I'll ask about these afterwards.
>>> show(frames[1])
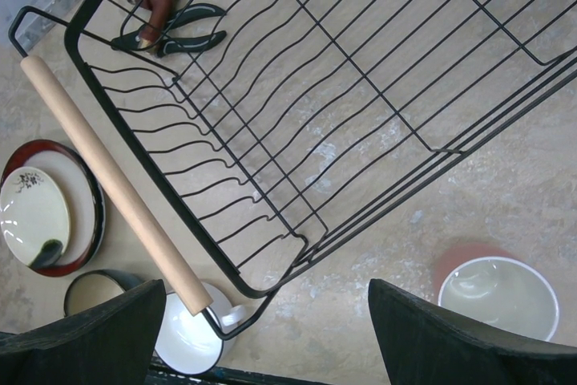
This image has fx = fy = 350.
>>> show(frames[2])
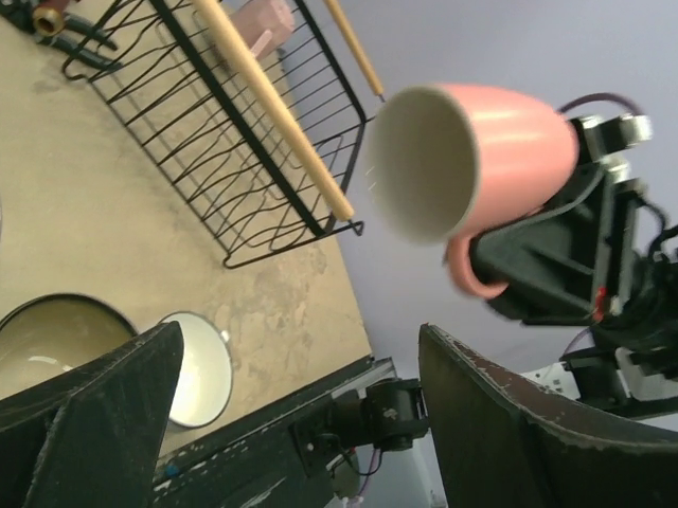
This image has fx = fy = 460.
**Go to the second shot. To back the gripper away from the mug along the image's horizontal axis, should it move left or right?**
Left

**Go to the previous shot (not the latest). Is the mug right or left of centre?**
Left

